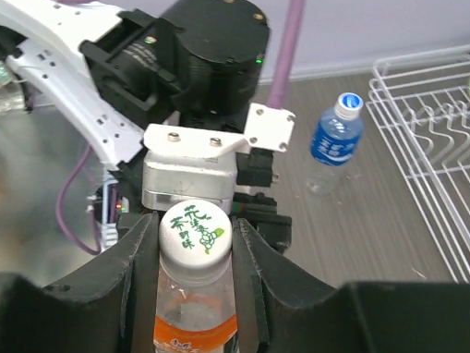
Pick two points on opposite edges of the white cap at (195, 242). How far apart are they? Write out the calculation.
Real size ≈ 3.4 cm
Edge pixels: (195, 200), (195, 286)
Size in pixels = 286 − 200 = 86 px
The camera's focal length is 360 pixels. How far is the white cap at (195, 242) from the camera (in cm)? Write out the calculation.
Depth = focal length × real size / size in pixels = 360 × 3.4 / 86 = 14.2 cm
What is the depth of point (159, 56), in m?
0.239
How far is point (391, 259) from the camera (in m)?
0.571
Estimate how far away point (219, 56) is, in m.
0.200
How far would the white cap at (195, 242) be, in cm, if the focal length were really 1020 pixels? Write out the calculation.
Depth = focal length × real size / size in pixels = 1020 × 3.4 / 86 = 40.3 cm
